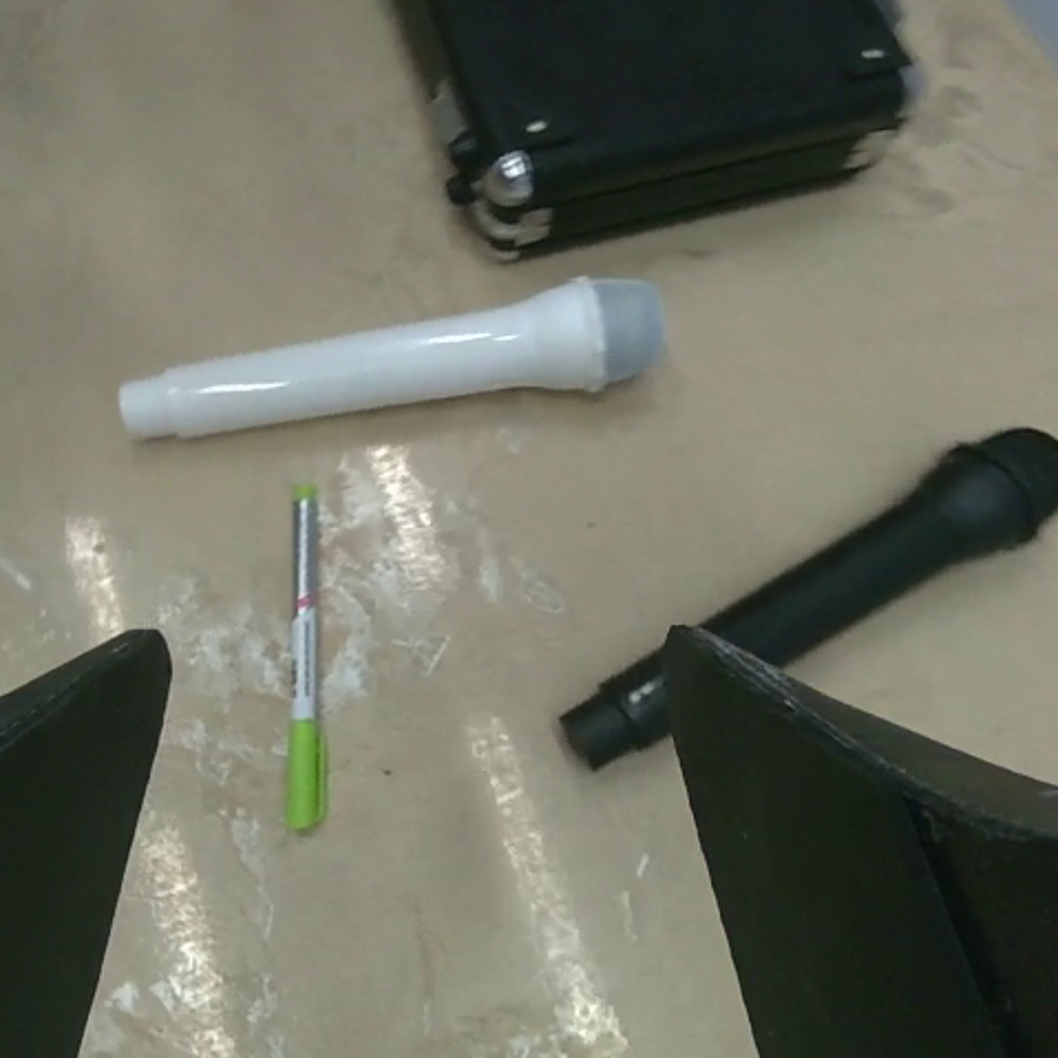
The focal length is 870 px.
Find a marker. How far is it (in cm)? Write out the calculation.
Position in the image: (305, 798)
Opposite edges: (305, 487), (305, 829)
Apparent size = 829 − 487 = 342 px
Physical size ≈ 14.2 cm
Distance from the camera = focal length × physical size ÷ apparent size = 870 × 14.2 ÷ 342 = 36.1 cm
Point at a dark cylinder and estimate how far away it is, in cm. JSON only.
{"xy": [988, 495], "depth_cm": 33.7}
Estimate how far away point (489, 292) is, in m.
0.413
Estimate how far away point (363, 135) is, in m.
0.441
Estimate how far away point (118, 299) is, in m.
0.410
